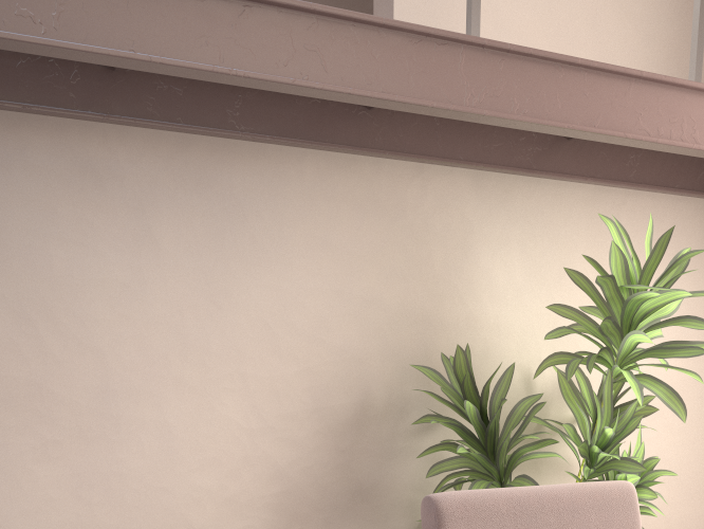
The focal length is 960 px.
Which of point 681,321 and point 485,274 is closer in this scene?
point 681,321

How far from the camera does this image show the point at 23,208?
320cm

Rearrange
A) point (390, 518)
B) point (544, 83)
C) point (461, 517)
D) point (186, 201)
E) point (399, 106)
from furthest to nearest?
point (390, 518)
point (186, 201)
point (544, 83)
point (399, 106)
point (461, 517)

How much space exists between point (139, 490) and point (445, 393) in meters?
1.18

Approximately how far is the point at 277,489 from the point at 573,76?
1.67 meters

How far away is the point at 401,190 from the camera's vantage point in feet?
12.3

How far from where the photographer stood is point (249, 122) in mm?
3512

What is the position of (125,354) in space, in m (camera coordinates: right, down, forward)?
(-0.74, 0.29, 3.28)

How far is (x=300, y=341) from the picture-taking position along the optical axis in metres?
3.54

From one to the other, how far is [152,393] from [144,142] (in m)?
0.78

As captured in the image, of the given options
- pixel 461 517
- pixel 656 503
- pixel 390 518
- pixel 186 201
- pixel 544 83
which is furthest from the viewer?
pixel 656 503

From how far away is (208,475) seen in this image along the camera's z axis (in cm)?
335

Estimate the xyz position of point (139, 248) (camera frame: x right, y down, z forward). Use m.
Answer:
(-0.68, -0.04, 3.33)

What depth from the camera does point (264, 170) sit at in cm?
354

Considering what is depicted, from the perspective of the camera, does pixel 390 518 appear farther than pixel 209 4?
Yes

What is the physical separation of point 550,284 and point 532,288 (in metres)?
0.09

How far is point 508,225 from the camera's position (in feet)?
13.0

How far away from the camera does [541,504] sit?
2855mm

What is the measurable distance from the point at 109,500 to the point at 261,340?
0.76 m

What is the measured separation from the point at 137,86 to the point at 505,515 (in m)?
1.76

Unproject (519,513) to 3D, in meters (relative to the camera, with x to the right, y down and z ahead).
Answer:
(0.50, 0.72, 2.81)

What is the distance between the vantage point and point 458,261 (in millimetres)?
3842

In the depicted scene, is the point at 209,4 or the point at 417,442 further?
the point at 417,442
